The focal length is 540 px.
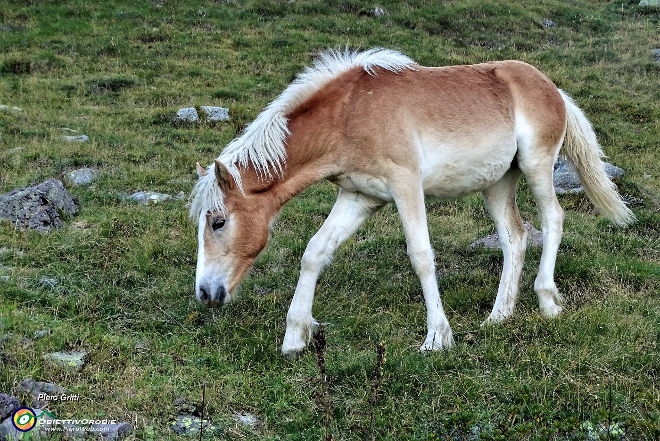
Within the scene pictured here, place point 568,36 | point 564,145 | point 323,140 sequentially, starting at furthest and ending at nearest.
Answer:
point 568,36 → point 564,145 → point 323,140

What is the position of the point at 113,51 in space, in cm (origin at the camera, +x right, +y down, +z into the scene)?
(-609, -476, 1531)

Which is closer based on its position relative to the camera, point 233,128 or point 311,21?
point 233,128

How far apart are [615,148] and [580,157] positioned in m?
5.25

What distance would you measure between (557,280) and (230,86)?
9675mm

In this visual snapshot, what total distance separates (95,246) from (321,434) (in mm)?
3642

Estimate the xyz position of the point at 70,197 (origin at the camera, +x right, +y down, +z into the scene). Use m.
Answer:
(-3.31, -0.29, 6.94)

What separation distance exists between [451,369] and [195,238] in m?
3.42

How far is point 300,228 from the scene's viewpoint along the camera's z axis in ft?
22.7

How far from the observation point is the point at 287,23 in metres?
17.9

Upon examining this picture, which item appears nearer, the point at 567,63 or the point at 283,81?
the point at 283,81

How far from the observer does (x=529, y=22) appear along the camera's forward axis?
1983cm

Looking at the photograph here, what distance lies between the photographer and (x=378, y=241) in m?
6.54

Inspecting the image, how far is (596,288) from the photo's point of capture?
5238mm

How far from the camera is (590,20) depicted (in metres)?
20.9

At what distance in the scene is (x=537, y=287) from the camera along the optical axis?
5.05 metres

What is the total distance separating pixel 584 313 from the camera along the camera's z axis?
4.53 meters

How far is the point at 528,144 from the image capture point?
5.23 metres

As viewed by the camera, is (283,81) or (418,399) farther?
(283,81)

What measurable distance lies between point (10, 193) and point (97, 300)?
2.57 m

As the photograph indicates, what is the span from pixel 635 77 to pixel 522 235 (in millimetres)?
12566

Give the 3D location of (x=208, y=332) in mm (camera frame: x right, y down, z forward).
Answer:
(-1034, 953, 4629)

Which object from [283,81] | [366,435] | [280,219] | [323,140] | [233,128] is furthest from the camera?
[283,81]
